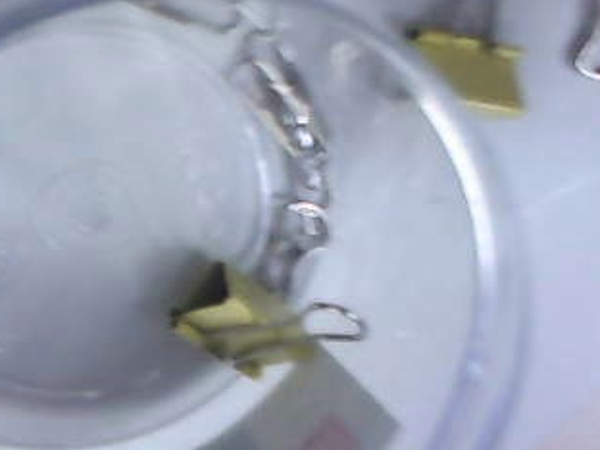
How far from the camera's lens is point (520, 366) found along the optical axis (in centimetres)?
22.0

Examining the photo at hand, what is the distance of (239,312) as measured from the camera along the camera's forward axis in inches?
6.69

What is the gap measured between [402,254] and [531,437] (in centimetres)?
6.6

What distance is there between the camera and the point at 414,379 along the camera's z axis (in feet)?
0.69

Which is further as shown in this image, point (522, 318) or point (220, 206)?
point (522, 318)

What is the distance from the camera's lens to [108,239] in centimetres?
16.8

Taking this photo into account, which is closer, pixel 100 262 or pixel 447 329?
pixel 100 262

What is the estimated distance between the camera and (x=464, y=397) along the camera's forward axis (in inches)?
8.51

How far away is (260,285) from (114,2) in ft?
0.22

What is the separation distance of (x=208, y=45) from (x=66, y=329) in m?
0.06

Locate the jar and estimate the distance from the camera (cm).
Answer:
[127, 297], 17.4 cm

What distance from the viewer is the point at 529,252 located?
21.1cm

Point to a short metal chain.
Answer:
[283, 114]

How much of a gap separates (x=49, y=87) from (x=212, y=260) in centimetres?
4.9

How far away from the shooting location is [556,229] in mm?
212

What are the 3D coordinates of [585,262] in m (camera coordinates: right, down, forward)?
(0.069, 0.009, 0.218)

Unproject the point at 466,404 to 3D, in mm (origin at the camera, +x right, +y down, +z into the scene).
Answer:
(39, 42, 217)

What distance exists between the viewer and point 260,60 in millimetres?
169

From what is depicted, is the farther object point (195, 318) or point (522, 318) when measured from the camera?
point (522, 318)
